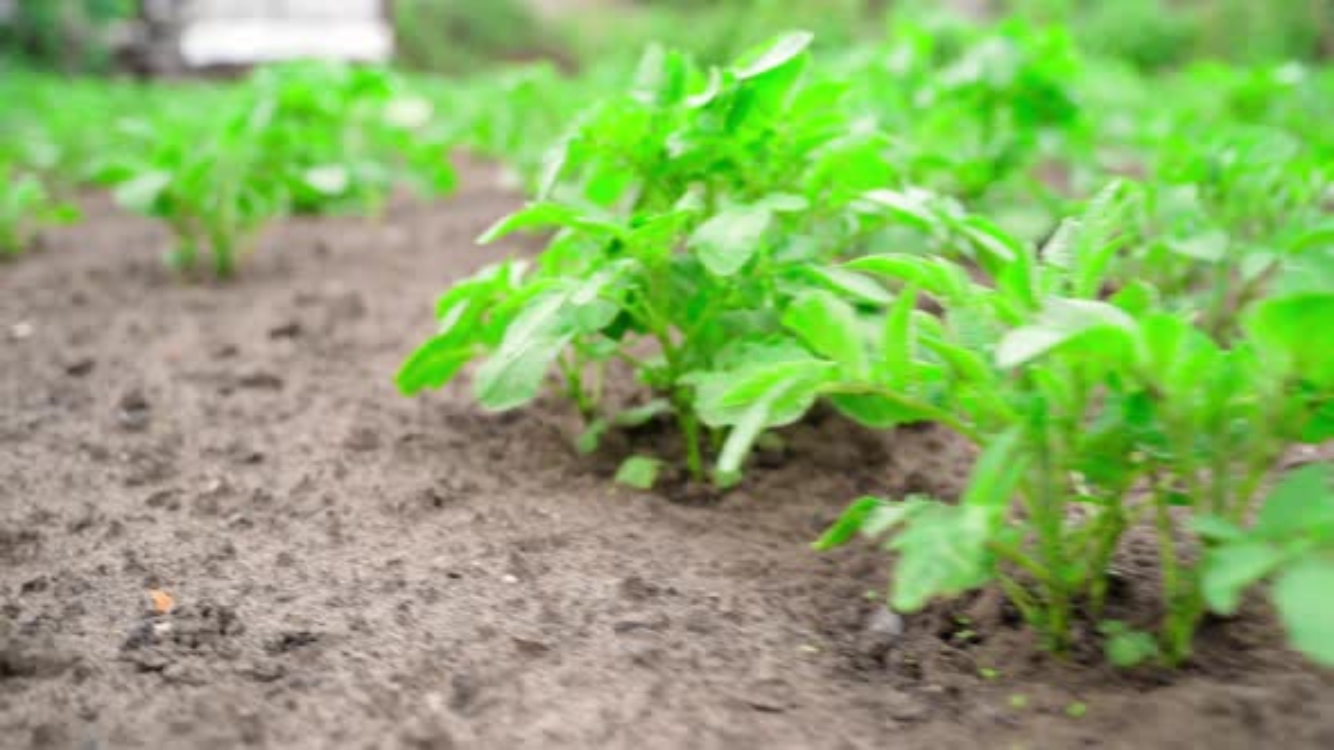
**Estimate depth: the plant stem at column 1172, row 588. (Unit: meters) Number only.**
0.922

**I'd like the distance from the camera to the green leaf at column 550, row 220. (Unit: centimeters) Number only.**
105.2

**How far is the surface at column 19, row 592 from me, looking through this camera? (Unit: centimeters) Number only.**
105.4

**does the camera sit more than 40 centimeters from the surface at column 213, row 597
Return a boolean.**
True

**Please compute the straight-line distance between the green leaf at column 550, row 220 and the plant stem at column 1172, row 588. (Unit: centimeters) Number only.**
45.2

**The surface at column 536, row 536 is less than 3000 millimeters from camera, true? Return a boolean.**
True

